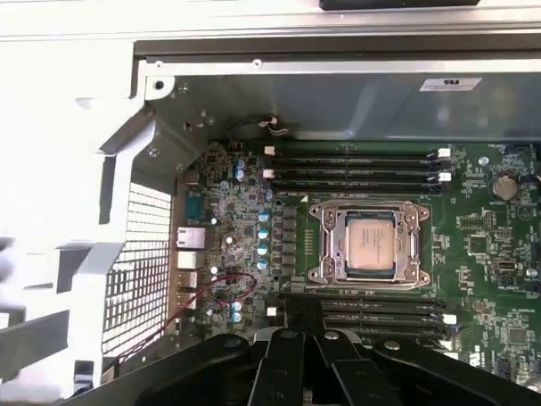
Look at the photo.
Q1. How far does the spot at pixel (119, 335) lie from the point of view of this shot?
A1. 20.7 cm.

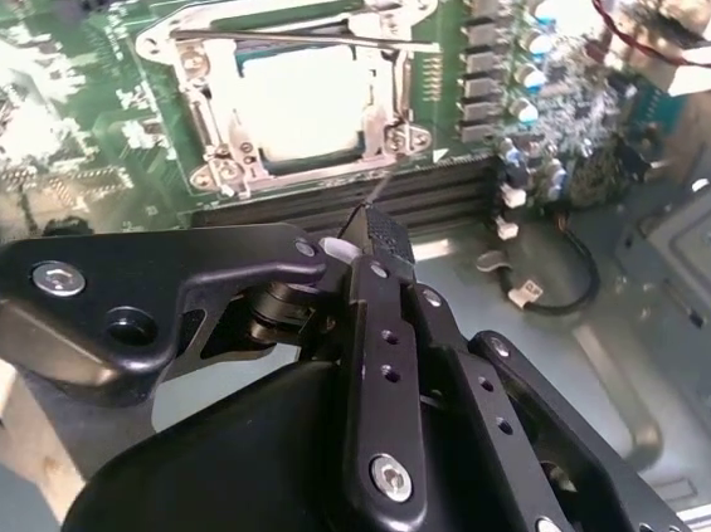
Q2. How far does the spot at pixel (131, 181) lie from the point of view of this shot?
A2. 20.1 cm.

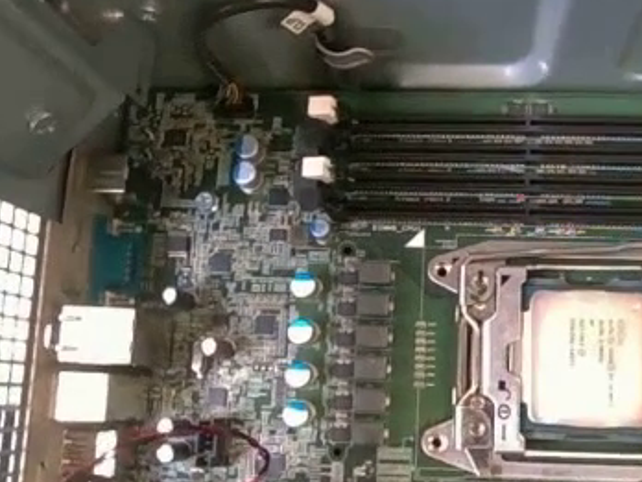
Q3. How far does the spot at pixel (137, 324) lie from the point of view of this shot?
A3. 22.8 cm.

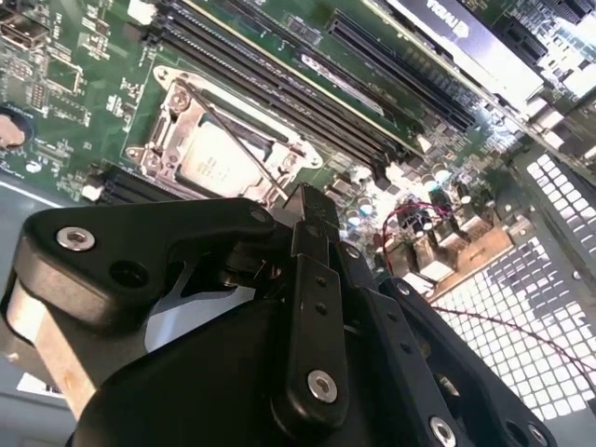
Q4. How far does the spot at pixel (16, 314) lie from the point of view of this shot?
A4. 7.1 cm.

